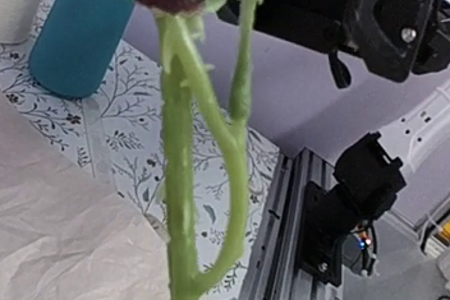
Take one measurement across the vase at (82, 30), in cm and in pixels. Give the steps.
True span ≈ 8.7 cm
Edges: (49, 15), (116, 46)
Span in pixels = √((116 − 49)² + (46 − 15)²) = 74 px
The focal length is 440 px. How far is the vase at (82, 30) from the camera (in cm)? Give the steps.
Distance = focal length × true span ÷ span in pixels = 440 × 8.7 ÷ 74 = 51.7 cm
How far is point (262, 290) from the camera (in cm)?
43.3
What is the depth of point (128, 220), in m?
0.368
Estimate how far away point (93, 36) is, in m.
0.475
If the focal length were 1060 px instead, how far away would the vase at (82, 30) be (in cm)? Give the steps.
Distance = focal length × true span ÷ span in pixels = 1060 × 8.7 ÷ 74 = 124.6 cm
